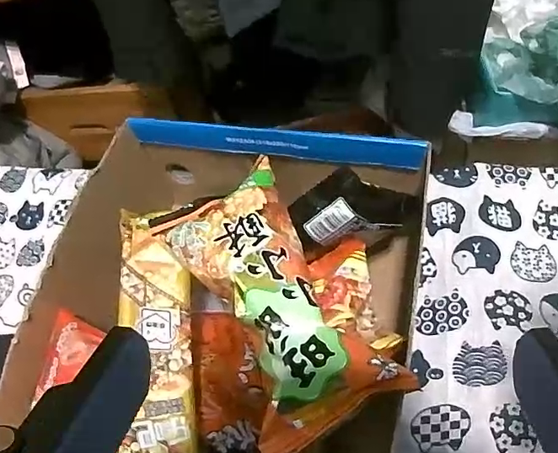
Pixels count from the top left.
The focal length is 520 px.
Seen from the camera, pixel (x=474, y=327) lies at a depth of 13.7 inches.
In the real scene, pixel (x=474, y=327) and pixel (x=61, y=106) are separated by 32.9 inches, point to point.
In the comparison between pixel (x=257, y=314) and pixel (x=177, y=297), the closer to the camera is pixel (x=257, y=314).
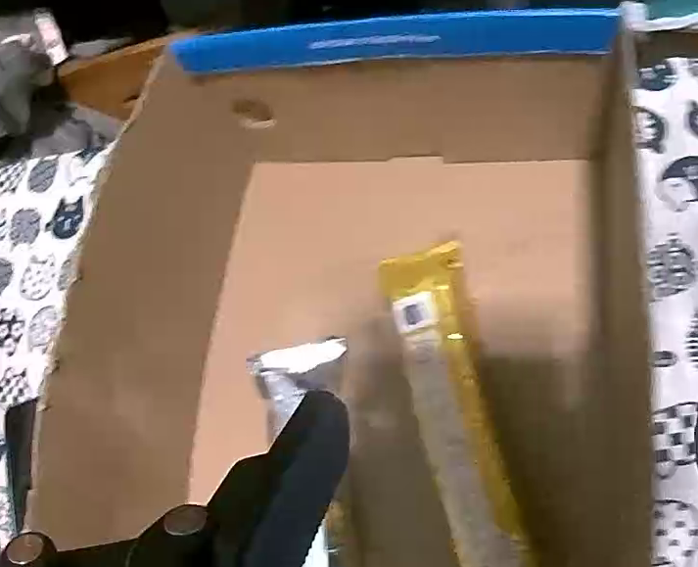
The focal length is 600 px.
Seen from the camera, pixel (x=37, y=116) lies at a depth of 30.9 inches.
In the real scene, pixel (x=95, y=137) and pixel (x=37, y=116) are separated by 4.0 inches, point to point.
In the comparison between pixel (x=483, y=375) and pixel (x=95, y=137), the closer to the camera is pixel (x=483, y=375).
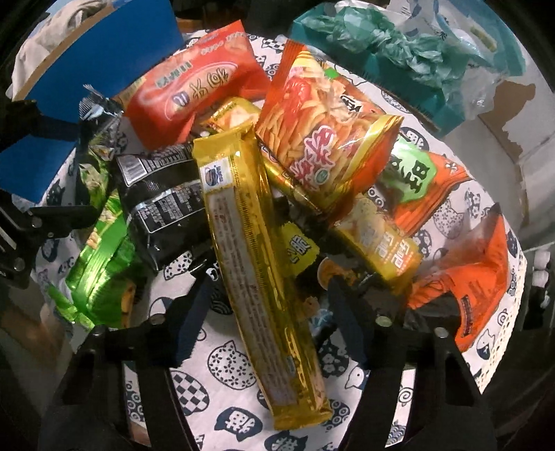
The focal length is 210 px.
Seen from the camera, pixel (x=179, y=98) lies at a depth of 5.6 inches.
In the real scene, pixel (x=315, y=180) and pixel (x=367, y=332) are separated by 3.3 inches, point to point.
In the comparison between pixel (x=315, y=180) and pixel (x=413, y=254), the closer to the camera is pixel (x=315, y=180).
